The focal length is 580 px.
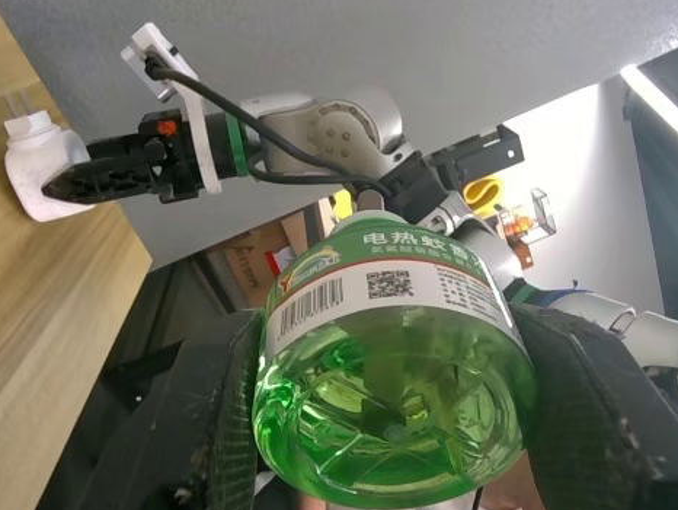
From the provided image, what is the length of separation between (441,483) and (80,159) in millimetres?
371

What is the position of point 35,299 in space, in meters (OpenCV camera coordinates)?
(-0.194, 0.028, 0.364)

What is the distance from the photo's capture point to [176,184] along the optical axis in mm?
401

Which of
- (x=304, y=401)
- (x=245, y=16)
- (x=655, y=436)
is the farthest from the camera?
(x=245, y=16)

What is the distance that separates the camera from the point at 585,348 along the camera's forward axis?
0.074 m

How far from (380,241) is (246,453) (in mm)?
37

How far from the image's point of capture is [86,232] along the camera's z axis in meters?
0.464

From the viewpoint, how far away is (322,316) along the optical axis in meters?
0.078

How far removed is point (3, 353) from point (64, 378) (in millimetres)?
50

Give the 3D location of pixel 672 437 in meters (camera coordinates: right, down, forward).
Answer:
(0.036, 0.020, 0.060)

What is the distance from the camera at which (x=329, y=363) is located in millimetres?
79

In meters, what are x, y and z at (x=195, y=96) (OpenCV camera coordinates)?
(-0.093, -0.102, 0.377)

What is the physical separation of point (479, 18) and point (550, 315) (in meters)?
0.741

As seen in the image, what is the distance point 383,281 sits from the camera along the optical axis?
3.15 inches

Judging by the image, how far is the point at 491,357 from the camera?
7.8cm

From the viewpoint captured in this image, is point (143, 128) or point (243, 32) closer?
point (143, 128)

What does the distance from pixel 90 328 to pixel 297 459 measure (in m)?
0.371

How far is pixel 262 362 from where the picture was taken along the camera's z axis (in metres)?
0.083

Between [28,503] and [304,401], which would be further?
[28,503]

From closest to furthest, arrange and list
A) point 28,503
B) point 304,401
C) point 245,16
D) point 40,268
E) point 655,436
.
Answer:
1. point 655,436
2. point 304,401
3. point 28,503
4. point 40,268
5. point 245,16

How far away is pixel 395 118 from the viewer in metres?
0.392

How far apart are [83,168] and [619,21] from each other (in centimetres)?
73.7

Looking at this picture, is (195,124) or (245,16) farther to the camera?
(245,16)
